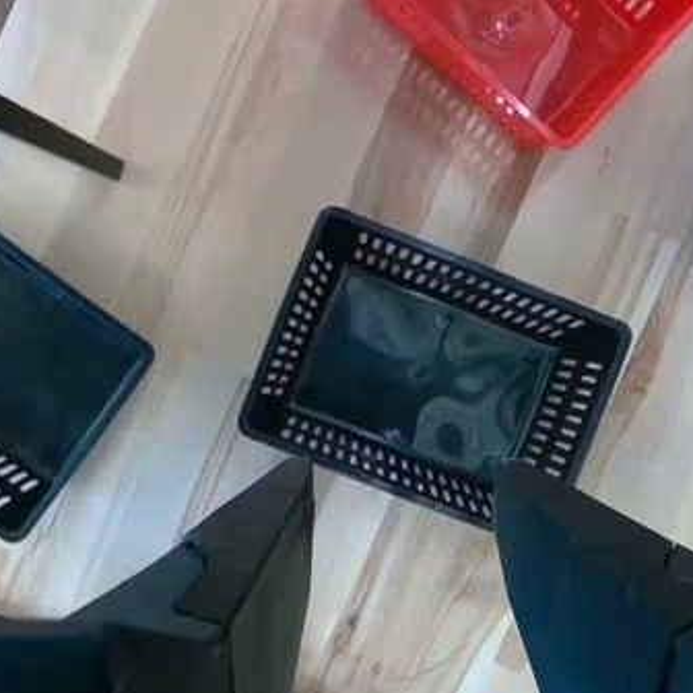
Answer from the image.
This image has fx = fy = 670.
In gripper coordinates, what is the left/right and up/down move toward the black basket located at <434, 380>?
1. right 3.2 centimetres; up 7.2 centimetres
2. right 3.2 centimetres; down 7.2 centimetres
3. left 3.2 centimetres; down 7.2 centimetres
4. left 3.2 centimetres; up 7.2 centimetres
2
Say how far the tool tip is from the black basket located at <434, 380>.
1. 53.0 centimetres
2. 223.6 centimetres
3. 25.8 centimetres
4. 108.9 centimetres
3
